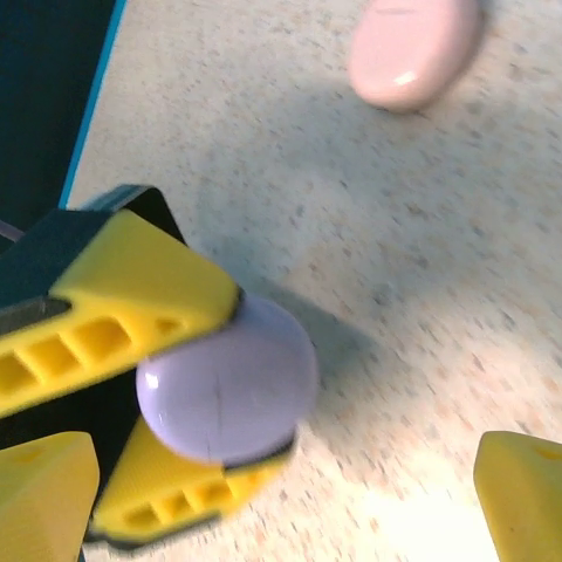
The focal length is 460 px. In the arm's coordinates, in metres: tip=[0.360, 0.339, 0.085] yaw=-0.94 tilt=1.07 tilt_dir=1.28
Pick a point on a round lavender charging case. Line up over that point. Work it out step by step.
Round lavender charging case: pixel (230, 392)
Going straight down, the gripper lands at: (460, 446)
Offset right in the picture ~ -0.022 m
Offset up in the picture ~ 0.015 m
Picture right, in the arm's axes = (cos(yaw), sin(yaw)) = (cos(-0.94), sin(-0.94)) = (0.590, -0.808)
Picture up, in the arm's axes = (-sin(yaw), cos(yaw)) = (0.808, 0.590)
Move = offset right * picture right + offset up * picture up = -0.022 * (0.590, -0.808) + 0.015 * (0.808, 0.590) = (-0.001, 0.027) m
Target = tip + move = (0.360, 0.339) + (-0.001, 0.027) = (0.359, 0.366) m
Distance to move = sqrt((-0.001)**2 + 0.027**2) = 0.027 m
Lined up to begin with (within 0.02 m)? 0.027 >= 0.02, so no
